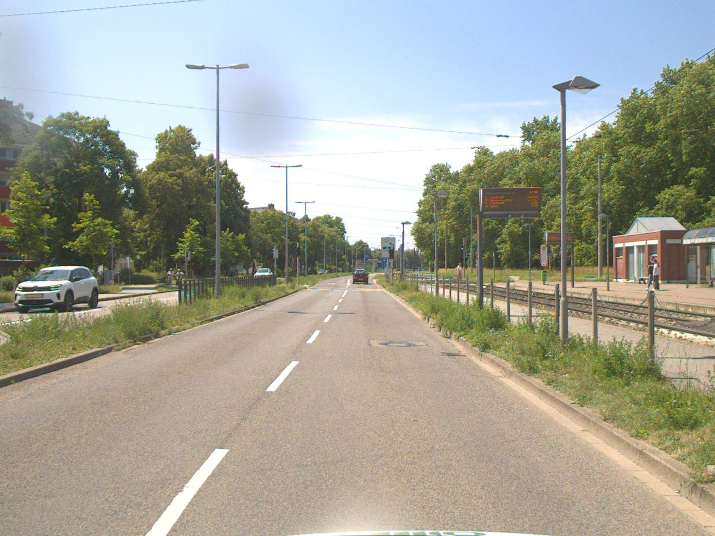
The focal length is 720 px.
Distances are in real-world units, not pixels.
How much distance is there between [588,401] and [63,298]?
2441cm

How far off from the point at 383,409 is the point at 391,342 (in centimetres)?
805

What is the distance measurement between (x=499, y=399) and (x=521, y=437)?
199 cm

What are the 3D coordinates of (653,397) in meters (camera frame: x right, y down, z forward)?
(2.88, 1.20, 6.90)

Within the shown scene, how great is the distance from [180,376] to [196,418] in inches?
120

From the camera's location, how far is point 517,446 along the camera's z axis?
20.6 ft

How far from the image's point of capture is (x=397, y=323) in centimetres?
2211

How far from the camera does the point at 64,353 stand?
39.9ft

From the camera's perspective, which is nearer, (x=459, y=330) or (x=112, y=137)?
(x=459, y=330)

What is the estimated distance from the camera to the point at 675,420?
19.7 feet

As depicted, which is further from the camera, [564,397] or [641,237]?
[641,237]

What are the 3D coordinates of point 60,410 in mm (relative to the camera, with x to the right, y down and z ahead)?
(-3202, 1463, 7952)

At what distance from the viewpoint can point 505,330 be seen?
14.2 meters

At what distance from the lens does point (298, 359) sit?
1254 centimetres

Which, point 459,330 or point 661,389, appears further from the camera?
point 459,330

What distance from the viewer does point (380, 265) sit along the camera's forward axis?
76783mm

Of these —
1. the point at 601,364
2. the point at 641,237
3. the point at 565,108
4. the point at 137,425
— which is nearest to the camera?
the point at 137,425

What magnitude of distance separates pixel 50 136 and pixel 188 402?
180 feet

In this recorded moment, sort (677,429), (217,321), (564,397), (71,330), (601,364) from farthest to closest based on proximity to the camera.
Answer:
(217,321)
(71,330)
(601,364)
(564,397)
(677,429)

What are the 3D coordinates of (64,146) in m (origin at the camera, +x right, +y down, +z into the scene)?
(-22.77, -9.00, 57.15)

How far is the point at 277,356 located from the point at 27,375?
4364mm

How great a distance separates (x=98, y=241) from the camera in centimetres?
4732

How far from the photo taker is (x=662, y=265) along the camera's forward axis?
148 feet
